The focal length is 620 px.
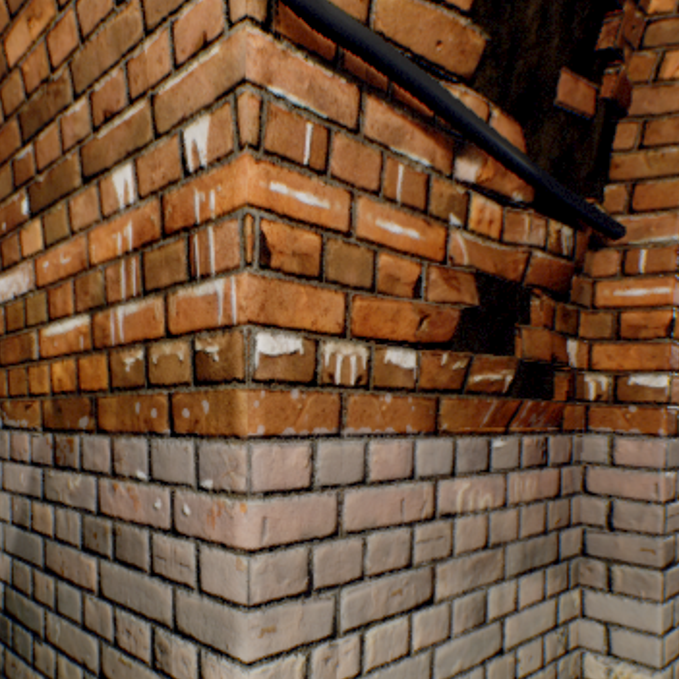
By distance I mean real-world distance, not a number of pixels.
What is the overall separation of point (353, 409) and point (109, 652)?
77cm

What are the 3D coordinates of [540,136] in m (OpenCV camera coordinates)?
(0.49, -0.50, 1.70)

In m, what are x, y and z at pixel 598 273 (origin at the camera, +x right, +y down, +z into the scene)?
(0.76, -0.18, 1.99)

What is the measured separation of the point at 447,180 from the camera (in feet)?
4.66

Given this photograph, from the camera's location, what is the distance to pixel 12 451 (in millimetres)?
1678

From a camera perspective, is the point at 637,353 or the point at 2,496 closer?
the point at 2,496

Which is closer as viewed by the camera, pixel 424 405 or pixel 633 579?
pixel 424 405

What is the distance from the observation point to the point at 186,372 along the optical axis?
110 centimetres

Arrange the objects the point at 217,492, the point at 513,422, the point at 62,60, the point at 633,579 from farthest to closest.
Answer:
the point at 633,579
the point at 513,422
the point at 62,60
the point at 217,492

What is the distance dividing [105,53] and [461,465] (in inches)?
46.1

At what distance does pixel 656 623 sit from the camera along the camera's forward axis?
1762 millimetres

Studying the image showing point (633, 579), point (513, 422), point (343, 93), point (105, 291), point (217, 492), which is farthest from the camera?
point (633, 579)

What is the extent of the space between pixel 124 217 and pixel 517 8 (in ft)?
3.28

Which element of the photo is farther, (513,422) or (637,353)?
(637,353)

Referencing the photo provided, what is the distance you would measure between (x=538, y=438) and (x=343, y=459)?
2.62 ft

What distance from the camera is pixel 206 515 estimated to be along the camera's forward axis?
1044mm

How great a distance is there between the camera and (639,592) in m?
1.80

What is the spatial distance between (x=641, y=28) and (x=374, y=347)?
4.64ft

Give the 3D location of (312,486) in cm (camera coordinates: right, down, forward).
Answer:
(-5, 27, 109)

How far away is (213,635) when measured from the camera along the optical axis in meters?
1.01

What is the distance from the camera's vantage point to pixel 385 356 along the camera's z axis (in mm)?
1257

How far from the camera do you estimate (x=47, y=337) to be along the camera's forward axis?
4.99ft

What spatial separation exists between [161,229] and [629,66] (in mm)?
1544
